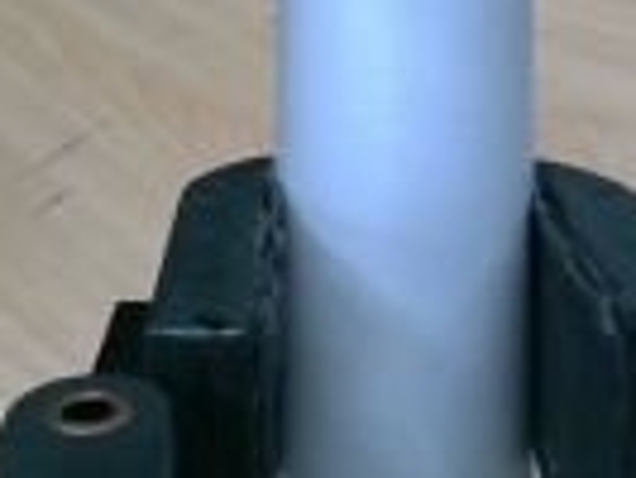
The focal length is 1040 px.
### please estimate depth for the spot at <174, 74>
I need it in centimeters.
Looks like 40.8cm.

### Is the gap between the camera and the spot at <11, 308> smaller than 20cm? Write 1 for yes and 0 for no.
0

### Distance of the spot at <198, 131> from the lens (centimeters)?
It's roughly 38.1cm from the lens.

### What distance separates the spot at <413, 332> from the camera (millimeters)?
Estimated at 91mm.

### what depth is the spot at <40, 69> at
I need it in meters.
Its depth is about 0.427m.

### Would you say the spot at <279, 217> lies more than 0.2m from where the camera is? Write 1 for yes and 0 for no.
0

